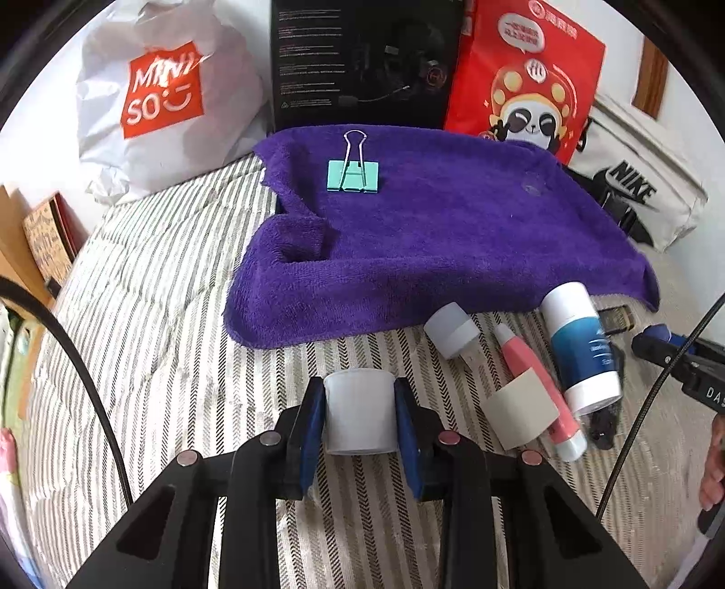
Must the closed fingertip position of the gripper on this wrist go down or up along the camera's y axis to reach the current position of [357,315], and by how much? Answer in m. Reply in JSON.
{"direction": "up", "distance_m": 0.034}

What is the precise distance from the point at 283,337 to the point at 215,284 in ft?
0.225

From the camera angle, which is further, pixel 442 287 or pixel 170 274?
pixel 170 274

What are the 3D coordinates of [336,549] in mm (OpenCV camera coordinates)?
(-9, 99, 86)

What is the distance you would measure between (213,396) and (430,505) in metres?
0.115

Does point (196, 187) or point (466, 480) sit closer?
point (466, 480)

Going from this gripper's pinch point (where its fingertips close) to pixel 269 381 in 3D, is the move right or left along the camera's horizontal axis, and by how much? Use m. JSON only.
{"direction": "left", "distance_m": 0.043}

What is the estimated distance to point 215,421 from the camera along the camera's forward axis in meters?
0.115

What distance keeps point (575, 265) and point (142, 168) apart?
38.4 cm

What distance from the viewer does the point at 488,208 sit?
217 mm

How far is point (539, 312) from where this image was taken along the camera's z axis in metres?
0.159

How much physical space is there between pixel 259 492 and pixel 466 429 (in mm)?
101

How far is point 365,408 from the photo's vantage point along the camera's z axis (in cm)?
9.6

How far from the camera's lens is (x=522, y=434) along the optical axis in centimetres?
9.6

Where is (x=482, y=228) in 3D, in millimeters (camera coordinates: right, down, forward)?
(100, -69, 199)

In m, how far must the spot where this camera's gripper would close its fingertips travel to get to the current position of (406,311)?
0.045

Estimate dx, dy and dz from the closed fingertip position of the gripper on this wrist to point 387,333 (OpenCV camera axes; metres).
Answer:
(0.016, -0.025, 0.016)

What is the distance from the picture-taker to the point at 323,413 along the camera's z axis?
101 millimetres

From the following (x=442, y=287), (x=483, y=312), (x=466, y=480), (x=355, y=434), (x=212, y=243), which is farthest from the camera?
(x=212, y=243)

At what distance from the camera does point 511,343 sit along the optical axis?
0.437 ft

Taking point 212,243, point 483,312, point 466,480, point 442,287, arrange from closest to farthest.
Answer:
1. point 466,480
2. point 442,287
3. point 483,312
4. point 212,243

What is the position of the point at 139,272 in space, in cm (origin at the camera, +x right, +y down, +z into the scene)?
(-17.0, -3.3, 16.5)

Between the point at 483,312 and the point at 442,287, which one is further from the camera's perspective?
the point at 483,312

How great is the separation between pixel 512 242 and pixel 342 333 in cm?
15.6

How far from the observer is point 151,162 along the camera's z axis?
189mm

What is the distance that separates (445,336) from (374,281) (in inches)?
1.69

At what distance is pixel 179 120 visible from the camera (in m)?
0.165
